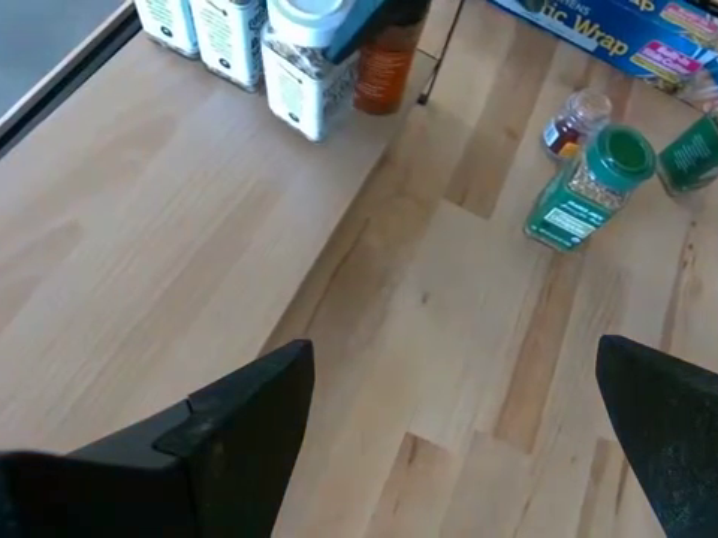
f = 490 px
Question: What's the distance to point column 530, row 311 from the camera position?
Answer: 0.364 metres

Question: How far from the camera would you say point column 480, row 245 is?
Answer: 0.382 metres

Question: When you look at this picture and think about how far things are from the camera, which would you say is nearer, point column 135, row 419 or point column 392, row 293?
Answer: point column 135, row 419

